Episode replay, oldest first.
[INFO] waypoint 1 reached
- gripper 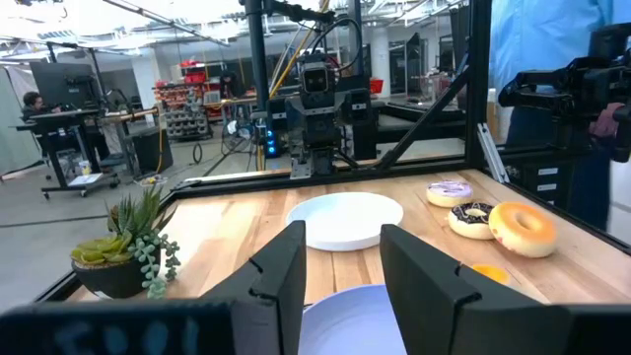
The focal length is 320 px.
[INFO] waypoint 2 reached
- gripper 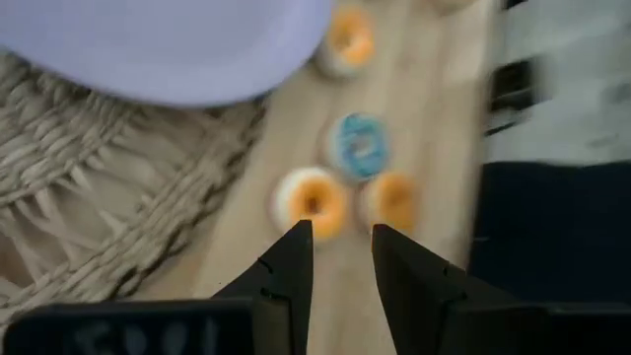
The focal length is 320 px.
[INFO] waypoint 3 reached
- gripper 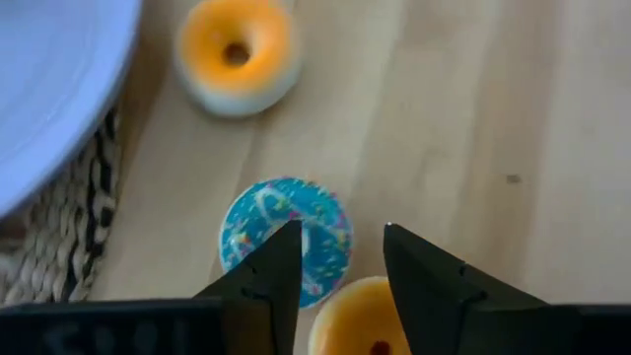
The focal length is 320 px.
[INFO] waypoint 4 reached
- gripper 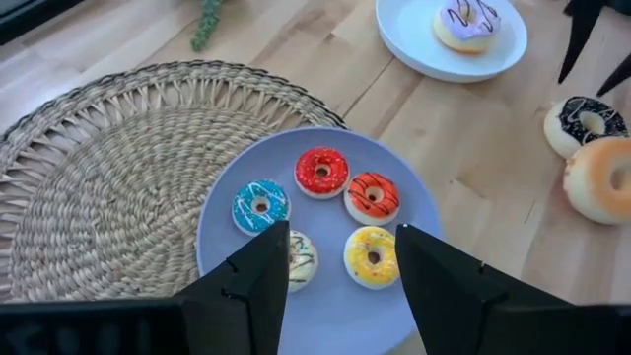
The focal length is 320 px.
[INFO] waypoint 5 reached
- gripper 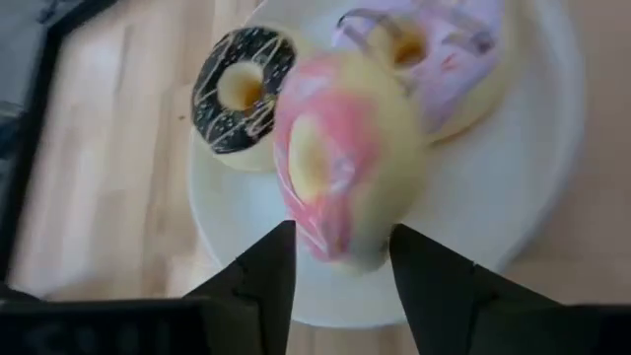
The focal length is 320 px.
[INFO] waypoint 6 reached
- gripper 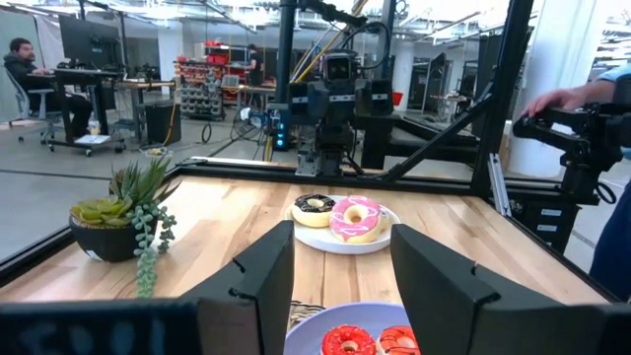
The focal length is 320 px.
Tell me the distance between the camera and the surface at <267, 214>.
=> ~0.59 metres
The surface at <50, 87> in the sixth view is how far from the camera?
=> ~3.62 metres
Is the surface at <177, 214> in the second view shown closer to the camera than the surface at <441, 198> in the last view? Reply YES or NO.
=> YES
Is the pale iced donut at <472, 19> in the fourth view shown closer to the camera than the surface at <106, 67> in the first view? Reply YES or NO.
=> YES
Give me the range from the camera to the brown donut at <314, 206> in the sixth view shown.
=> ~0.57 metres
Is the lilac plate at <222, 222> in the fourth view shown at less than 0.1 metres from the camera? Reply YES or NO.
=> NO
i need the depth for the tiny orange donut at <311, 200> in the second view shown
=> ~0.20 metres
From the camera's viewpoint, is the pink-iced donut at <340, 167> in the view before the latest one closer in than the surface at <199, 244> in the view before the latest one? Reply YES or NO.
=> YES
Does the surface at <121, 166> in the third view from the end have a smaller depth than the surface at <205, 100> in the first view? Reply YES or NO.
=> YES
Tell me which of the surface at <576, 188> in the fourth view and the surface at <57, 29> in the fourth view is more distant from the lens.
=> the surface at <57, 29> in the fourth view
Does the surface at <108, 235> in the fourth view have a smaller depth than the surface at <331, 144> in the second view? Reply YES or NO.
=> NO
